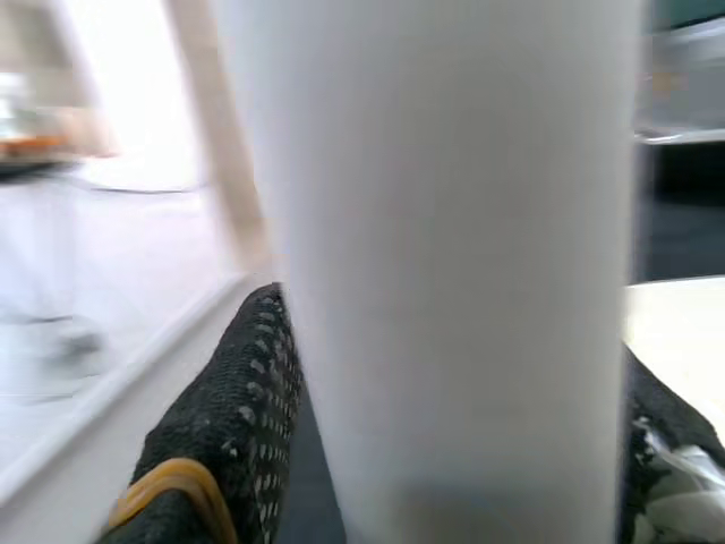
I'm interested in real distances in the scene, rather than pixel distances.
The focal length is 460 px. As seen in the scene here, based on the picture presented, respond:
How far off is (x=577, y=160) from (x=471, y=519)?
43 mm

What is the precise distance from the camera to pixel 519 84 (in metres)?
0.040

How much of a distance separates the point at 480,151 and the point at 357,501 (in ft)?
0.156

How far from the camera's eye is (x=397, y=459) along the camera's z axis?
55mm

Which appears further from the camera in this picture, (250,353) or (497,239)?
(250,353)

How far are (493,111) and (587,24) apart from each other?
0.43 inches

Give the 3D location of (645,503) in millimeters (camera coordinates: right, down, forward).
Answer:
(35, 29, 56)

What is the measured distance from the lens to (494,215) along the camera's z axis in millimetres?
44

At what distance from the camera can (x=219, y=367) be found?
2.51 inches

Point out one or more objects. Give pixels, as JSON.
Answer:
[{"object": "white tubular plastic leg", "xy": [453, 260]}]

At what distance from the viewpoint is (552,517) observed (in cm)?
5.6

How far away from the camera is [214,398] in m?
0.059

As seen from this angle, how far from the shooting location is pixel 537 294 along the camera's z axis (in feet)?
0.155

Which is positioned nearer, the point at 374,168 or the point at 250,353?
the point at 374,168

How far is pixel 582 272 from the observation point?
0.156 feet

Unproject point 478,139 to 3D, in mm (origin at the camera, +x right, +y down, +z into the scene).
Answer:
(10, -12, 41)
